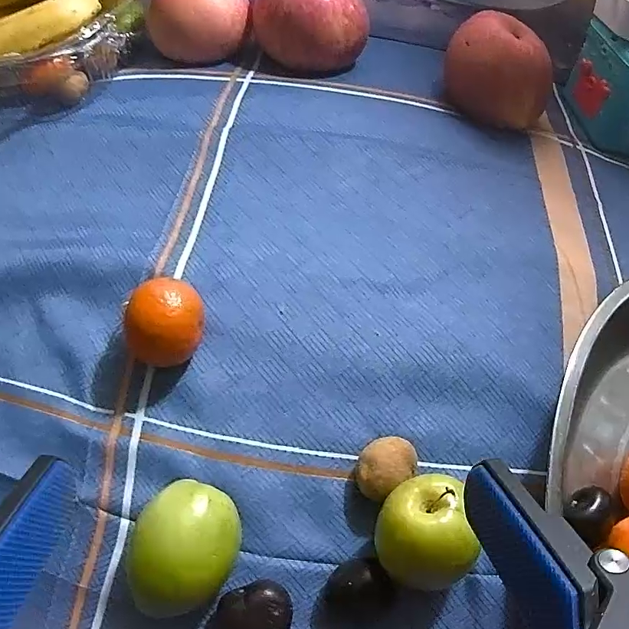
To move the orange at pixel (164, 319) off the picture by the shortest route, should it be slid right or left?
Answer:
left
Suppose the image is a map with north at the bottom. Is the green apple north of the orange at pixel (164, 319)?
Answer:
yes
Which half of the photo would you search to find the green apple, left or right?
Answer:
right
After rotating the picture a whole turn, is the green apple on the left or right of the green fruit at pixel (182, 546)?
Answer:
right
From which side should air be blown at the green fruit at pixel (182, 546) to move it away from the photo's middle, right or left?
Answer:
right
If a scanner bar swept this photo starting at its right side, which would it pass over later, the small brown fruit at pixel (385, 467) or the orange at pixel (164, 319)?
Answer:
the orange
